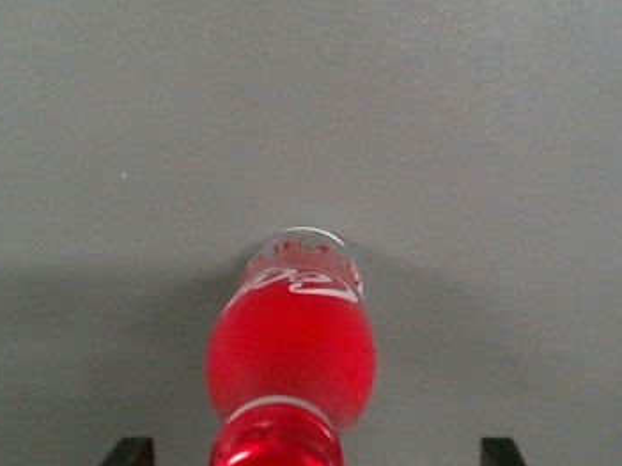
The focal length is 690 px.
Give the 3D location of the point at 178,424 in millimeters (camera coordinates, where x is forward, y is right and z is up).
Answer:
(325, -62, -90)

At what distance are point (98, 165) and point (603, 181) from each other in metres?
0.230

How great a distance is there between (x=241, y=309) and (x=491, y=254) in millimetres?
151

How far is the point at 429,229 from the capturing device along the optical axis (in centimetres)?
31.2

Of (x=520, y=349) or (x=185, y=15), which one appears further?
(x=520, y=349)

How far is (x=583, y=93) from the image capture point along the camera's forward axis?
0.303 m

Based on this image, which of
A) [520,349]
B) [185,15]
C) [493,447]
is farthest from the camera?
[520,349]

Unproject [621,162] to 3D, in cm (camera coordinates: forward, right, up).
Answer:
(30.8, 14.4, 3.3)

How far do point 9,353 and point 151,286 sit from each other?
0.237ft

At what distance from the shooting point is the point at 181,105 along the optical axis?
30.4 centimetres

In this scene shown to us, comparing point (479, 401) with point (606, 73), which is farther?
point (479, 401)

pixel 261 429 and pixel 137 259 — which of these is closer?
pixel 261 429

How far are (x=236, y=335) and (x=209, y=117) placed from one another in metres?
0.138

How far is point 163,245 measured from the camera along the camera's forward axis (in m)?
0.313

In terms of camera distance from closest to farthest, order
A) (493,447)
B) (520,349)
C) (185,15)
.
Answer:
(493,447) → (185,15) → (520,349)

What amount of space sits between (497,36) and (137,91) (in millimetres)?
161

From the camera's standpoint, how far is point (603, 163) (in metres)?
0.308

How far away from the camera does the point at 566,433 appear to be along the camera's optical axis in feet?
1.071

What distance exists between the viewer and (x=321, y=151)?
307mm

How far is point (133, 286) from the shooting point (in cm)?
31.5

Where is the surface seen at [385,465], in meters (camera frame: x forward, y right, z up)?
(0.328, 0.036, -0.112)

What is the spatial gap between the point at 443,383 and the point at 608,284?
0.300 ft

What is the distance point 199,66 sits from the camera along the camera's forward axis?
30.1 centimetres
